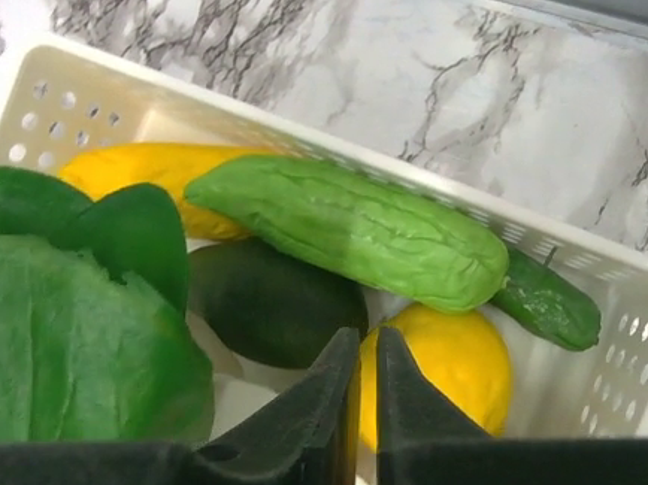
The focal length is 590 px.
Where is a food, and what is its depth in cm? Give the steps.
Pixel: (377, 233)
Edge pixels: (209, 172), (502, 279)
Apparent span = √((502 - 209)² + (279 - 172)²) = 312 px
True span ≈ 12.3 cm
Depth = focal length × true span / apparent span = 590 × 12.3 / 312 = 23.3 cm
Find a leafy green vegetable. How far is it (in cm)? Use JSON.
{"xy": [35, 348], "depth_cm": 13.9}
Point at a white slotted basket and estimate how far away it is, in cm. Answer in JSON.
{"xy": [67, 97], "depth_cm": 26.9}
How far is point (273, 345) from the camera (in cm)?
24.4
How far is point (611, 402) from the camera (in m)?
0.234
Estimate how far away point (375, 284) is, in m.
0.233
